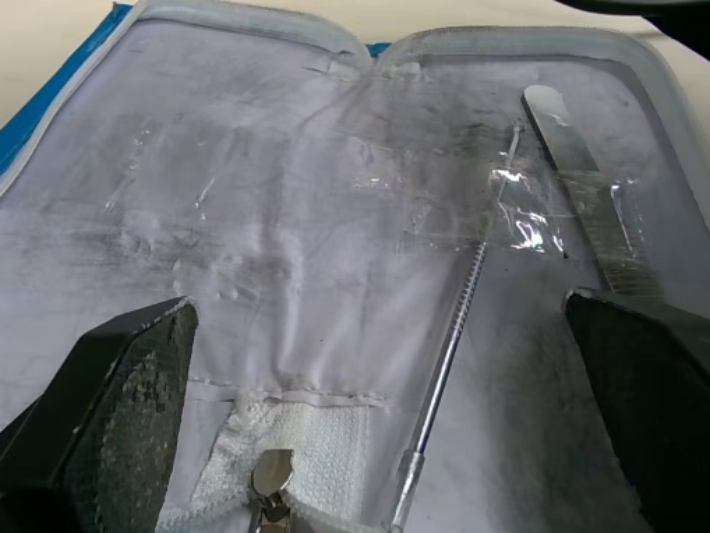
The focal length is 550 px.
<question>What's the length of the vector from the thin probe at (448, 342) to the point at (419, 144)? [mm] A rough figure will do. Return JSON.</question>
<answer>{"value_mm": 61}</answer>
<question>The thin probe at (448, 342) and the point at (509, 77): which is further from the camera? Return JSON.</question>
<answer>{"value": "point at (509, 77)"}</answer>
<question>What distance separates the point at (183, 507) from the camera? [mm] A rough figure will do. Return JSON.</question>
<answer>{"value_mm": 79}</answer>
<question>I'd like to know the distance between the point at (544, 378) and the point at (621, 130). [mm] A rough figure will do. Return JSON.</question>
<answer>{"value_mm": 86}</answer>
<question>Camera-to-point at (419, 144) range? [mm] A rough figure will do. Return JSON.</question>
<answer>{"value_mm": 141}</answer>
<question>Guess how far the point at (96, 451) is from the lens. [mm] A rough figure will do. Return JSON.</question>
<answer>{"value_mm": 60}</answer>
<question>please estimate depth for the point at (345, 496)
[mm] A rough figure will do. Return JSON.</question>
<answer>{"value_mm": 81}</answer>
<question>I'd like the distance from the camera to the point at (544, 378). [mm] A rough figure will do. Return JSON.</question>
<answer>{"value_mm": 96}</answer>
